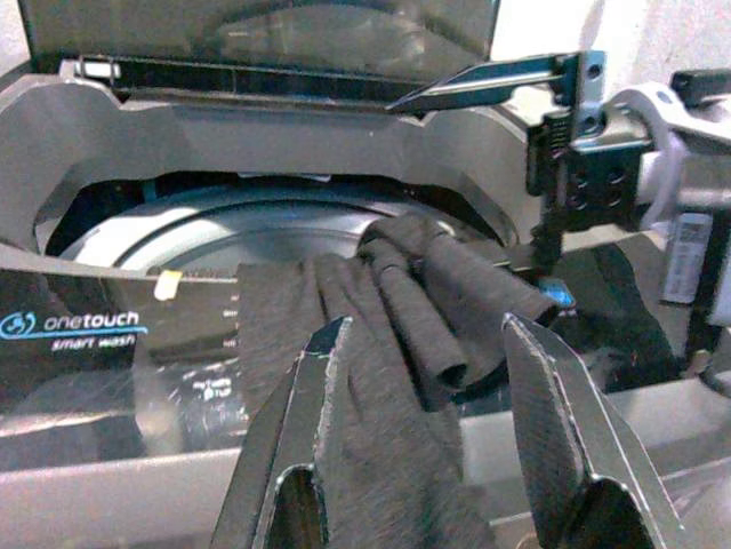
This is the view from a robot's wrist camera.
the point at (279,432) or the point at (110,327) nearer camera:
the point at (279,432)
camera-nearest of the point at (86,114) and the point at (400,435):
the point at (400,435)
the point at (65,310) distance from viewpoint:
0.179 m
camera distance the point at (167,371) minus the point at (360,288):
-0.037 m
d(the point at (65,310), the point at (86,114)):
0.261 m
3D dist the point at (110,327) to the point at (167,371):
0.031 m
